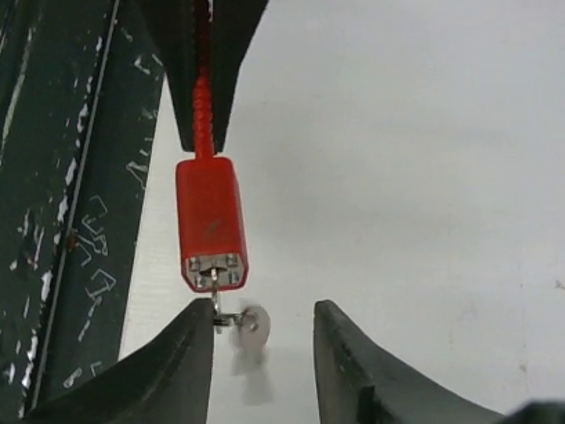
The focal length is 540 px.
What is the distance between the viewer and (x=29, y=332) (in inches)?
11.14

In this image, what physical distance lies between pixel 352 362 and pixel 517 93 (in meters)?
0.36

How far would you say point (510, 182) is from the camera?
0.37 m

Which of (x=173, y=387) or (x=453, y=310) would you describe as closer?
(x=173, y=387)

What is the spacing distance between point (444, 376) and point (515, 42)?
10.08 inches

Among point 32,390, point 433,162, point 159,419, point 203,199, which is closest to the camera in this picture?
point 159,419

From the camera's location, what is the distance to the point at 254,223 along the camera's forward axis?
0.33 metres

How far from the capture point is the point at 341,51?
1.263ft

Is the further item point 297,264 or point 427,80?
point 427,80

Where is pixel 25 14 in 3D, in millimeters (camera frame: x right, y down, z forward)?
(-167, -128, 352)

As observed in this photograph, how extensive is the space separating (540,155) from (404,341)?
170 millimetres

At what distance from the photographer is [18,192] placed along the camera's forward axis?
31.0 cm

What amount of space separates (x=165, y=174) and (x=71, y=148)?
0.192ft

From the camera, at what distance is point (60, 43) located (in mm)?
350

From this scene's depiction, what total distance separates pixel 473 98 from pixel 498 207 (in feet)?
0.27

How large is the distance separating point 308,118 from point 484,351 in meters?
0.18

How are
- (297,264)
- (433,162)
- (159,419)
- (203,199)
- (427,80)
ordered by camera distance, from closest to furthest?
(159,419)
(203,199)
(297,264)
(433,162)
(427,80)

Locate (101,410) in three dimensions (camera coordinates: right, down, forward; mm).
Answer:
(-25, 27, 72)

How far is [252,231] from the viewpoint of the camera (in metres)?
0.33

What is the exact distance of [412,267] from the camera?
33.5 centimetres

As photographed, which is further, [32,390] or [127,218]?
[127,218]

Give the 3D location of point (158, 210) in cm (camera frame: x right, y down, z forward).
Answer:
(-7.4, -0.1, 32.2)

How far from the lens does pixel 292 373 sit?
0.982ft
